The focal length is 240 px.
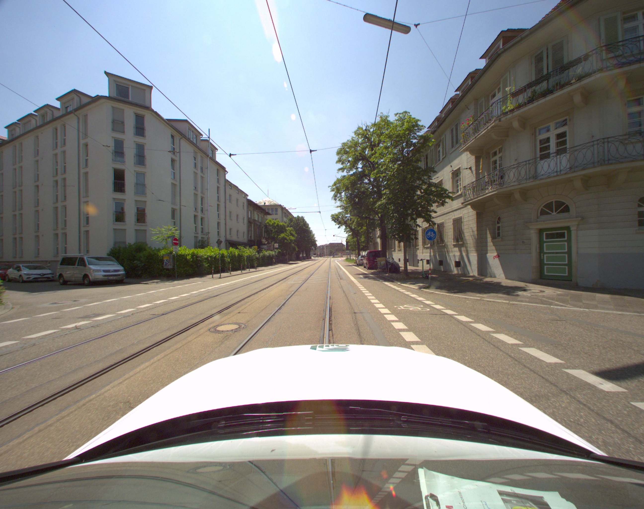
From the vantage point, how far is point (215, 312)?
6.72 meters

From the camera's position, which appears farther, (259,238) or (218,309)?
(259,238)

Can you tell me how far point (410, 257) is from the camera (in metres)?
27.5

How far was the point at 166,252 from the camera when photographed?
18419 mm

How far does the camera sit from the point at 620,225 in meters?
9.14

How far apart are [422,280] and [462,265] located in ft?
14.3

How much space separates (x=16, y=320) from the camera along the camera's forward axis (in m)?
6.35

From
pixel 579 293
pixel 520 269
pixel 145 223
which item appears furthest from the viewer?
pixel 145 223

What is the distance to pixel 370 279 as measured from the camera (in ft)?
52.9

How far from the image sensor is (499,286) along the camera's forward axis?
11017 mm

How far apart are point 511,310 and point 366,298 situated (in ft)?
13.6

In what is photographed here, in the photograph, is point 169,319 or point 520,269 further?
point 520,269

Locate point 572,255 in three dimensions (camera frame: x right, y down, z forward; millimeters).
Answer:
(10283, 96, 10077)

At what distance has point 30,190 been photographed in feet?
88.2

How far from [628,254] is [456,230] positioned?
28.0 feet

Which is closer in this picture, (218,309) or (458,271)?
(218,309)

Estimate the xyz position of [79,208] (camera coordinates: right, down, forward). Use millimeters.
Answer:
(-23262, -4113, 22656)

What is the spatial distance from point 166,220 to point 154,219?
5.64ft

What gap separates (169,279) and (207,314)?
13561mm

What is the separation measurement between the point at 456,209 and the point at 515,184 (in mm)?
5019

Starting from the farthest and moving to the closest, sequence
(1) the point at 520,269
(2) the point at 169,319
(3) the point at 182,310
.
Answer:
1. (1) the point at 520,269
2. (3) the point at 182,310
3. (2) the point at 169,319

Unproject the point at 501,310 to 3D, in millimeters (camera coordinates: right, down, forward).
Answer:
(5028, 1611, 6914)

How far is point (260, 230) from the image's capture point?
190 feet
